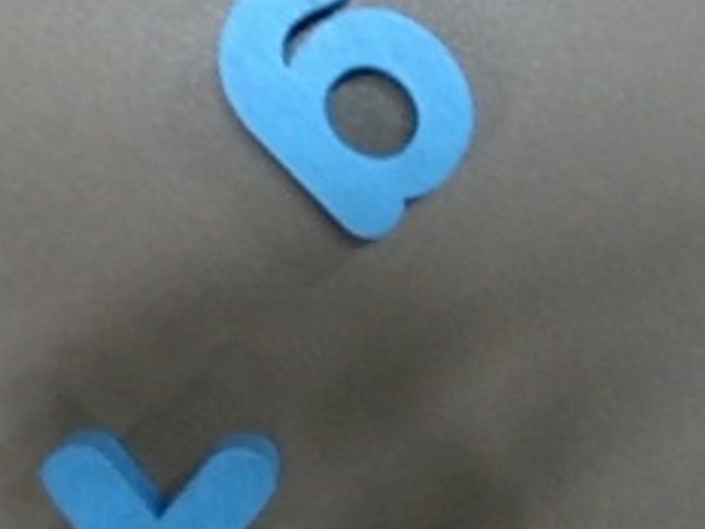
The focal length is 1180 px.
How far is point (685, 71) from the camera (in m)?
0.144
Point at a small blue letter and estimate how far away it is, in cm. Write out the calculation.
Location: (278, 92)
Opposite edges: (275, 153), (411, 22)
Apparent size = √((411 − 275)² + (153 − 22)²) = 189 px
Real size ≈ 2.2 cm
Depth = focal length × real size / apparent size = 1180 × 2.2 / 189 = 13.7 cm
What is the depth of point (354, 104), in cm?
14.5
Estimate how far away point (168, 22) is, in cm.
14.7
